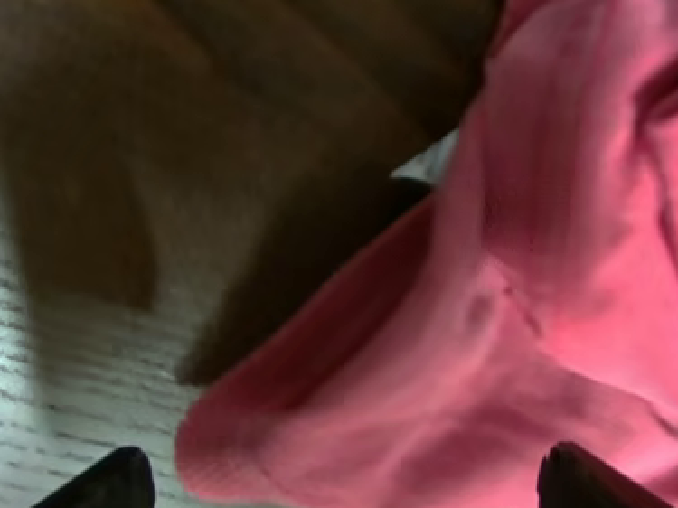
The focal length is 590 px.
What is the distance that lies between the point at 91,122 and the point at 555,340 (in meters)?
0.104

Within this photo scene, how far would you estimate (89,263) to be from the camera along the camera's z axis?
0.376 feet

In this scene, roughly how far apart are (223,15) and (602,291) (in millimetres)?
93

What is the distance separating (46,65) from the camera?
104 millimetres

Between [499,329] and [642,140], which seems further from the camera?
[499,329]

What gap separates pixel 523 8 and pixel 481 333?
72 millimetres

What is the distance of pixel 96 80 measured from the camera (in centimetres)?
10.8

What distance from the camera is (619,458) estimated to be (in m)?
0.153

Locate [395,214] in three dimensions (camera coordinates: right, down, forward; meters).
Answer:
(0.013, -0.009, 0.134)

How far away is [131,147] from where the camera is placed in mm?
112

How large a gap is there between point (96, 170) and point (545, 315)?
0.313 ft

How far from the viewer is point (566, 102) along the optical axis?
110 mm

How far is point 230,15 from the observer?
112mm

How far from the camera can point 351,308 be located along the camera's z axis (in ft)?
0.420

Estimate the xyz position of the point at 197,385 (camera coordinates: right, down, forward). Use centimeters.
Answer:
(-3.1, 2.9, 12.8)

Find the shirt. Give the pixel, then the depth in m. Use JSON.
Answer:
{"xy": [490, 393], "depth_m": 0.137}
